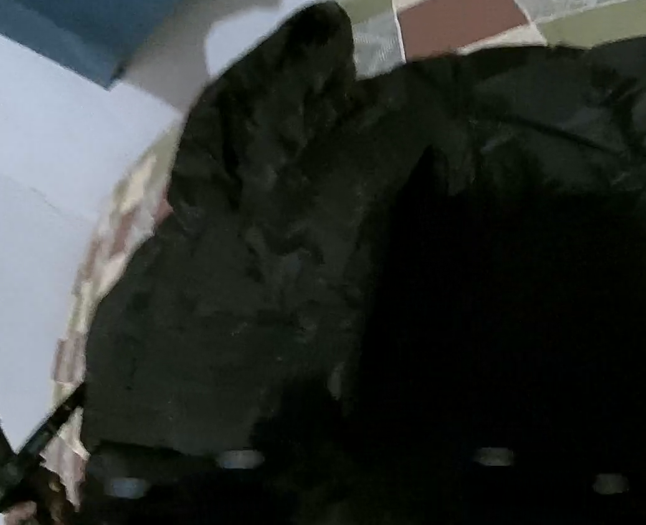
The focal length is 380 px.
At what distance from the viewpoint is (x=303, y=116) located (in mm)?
272

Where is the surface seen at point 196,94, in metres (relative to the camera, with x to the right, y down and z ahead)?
(-0.254, -0.331, 0.678)

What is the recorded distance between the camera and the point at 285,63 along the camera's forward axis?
335 millimetres

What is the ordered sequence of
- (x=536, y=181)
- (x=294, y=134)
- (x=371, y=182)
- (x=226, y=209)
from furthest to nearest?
(x=226, y=209), (x=294, y=134), (x=371, y=182), (x=536, y=181)

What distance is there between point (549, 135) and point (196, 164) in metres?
0.323

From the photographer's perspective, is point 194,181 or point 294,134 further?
point 194,181

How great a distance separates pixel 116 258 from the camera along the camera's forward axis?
1.951ft

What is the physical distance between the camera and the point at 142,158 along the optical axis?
0.729m

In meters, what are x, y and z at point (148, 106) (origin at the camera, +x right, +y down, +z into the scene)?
(-0.368, -0.328, 0.698)

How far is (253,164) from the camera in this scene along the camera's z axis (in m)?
0.308

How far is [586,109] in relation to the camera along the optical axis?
12.9 cm

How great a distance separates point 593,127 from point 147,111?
804 millimetres

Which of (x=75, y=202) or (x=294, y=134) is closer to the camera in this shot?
(x=294, y=134)

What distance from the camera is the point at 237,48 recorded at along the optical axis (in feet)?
1.943

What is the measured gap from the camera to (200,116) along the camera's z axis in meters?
0.404

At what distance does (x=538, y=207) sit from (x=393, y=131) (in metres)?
0.102

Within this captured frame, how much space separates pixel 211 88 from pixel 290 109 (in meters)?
0.202

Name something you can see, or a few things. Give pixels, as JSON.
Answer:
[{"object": "jacket", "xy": [268, 248]}]
